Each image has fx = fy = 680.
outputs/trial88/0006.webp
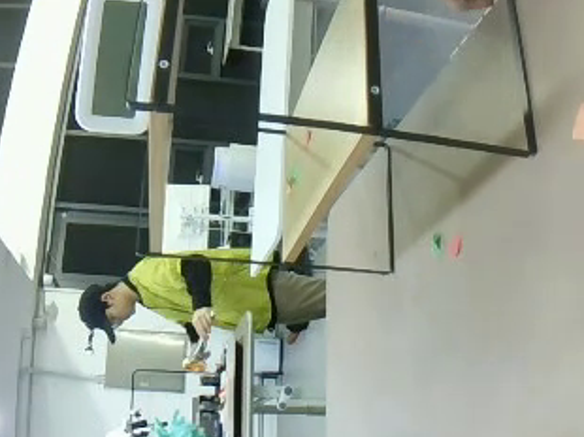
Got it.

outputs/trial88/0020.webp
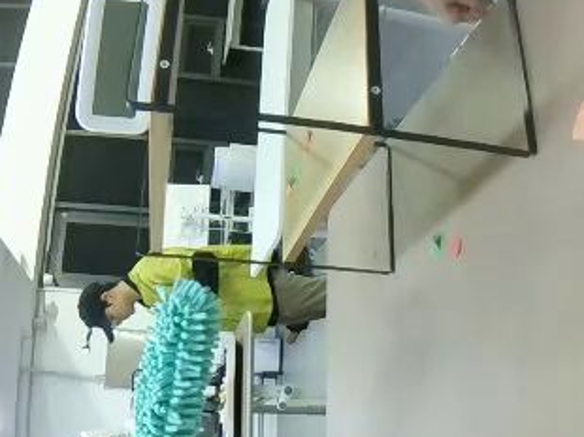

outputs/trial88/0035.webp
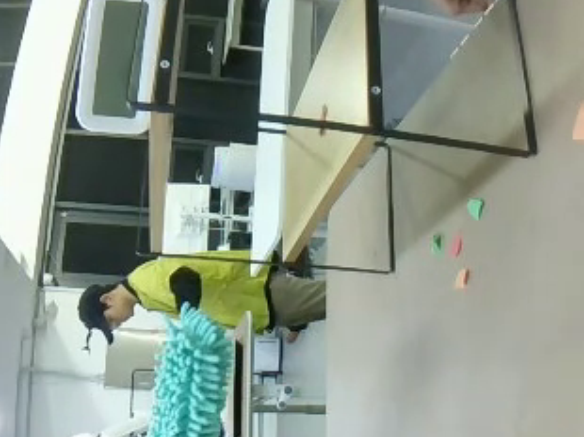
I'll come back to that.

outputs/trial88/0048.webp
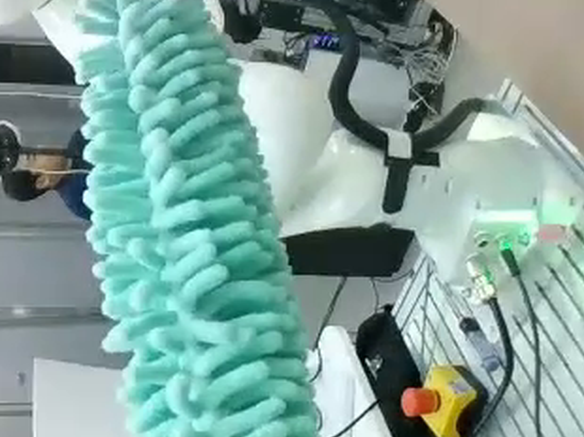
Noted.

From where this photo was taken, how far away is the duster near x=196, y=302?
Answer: Its depth is about 0.24 m.
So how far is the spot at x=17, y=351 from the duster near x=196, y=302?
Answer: That's roughly 3.12 m.
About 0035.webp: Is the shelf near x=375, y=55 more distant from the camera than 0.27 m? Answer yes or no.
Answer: Yes.
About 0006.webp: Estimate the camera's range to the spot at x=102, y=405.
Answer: About 5.08 m from the camera.
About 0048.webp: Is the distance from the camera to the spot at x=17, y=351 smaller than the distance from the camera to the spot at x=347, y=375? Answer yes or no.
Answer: No.
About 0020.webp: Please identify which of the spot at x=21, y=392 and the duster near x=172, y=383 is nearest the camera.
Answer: That would be the duster near x=172, y=383.
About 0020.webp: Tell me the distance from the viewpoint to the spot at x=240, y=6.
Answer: I'd say 4.62 m.
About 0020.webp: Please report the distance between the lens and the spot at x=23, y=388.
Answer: 5.03 m or so.
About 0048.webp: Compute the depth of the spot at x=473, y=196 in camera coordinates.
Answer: 0.73 m or so.
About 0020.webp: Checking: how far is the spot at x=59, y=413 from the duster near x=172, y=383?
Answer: Around 4.81 m, point to point.
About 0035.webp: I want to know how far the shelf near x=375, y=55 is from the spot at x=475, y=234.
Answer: Straight line: 0.23 m.
